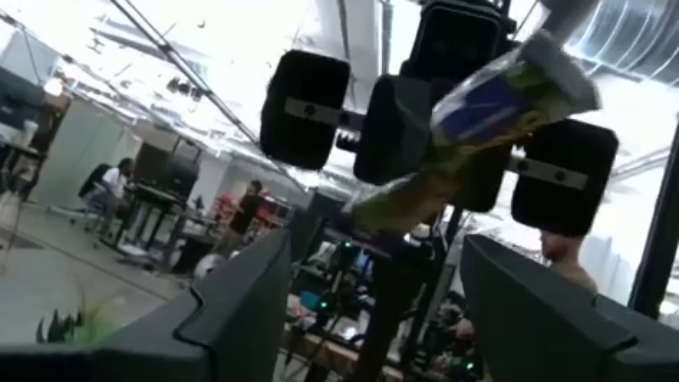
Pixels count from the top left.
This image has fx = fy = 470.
Distance between the point at column 488, row 118 and the point at column 302, row 16 please
In feet, please. Roughly is fine.

It's about 15 ft.

Report the depth value at the point at column 302, row 16. In feet, please. Roughly is fine.

I'd estimate 14 ft.

Between the point at column 61, row 104 and the point at column 178, row 181, what's the distance? In feet, please. Roughly is fine.

Approximately 5 ft.

